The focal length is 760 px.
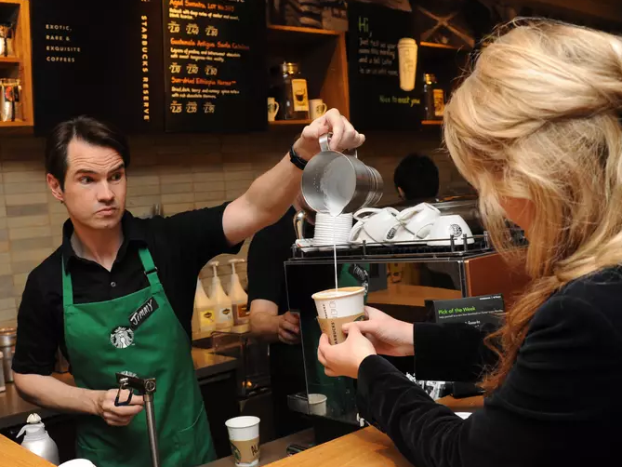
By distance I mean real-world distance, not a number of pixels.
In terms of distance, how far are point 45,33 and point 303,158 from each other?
185cm

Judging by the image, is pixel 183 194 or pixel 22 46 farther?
pixel 183 194

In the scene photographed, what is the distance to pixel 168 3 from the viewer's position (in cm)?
383

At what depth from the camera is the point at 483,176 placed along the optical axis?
1133 mm

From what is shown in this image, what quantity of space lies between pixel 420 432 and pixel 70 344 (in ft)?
4.75

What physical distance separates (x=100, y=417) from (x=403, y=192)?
2.27 m

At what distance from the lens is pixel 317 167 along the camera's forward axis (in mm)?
1773

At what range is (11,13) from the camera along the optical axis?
335 centimetres

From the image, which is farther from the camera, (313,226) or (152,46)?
(152,46)

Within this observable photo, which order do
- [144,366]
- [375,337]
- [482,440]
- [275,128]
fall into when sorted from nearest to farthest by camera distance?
[482,440] → [375,337] → [144,366] → [275,128]

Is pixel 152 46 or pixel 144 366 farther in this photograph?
pixel 152 46

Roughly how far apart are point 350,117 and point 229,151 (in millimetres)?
775

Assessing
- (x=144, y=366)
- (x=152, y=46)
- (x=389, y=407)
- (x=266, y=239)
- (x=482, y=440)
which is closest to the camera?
(x=482, y=440)

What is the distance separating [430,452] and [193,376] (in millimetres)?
1432

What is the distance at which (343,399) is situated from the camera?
6.27 ft

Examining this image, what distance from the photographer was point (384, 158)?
5.38 m

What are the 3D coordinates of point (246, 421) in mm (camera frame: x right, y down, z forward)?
(-154, 452, 1823)

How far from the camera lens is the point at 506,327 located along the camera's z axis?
3.91ft

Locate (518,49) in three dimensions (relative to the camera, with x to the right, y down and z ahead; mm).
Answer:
(296, -262, 1093)

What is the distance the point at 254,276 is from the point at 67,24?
58.4 inches

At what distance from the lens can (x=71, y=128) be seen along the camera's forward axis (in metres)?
2.29

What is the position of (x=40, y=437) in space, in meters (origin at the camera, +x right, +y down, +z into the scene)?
(-0.66, 0.50, 1.85)

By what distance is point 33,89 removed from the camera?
3.32m
